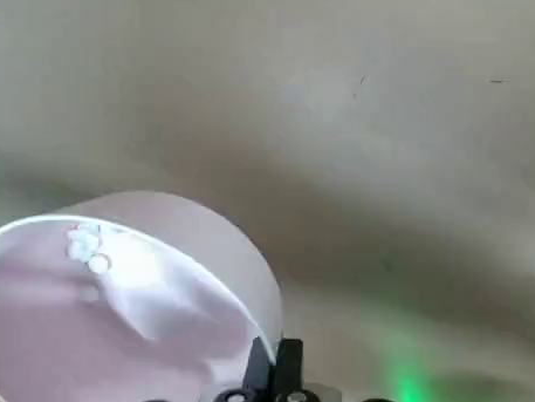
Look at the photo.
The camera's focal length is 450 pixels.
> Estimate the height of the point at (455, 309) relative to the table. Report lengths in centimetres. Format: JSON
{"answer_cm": 0.0}
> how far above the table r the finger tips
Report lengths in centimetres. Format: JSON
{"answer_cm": 21.4}
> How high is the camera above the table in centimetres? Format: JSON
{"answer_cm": 30.1}
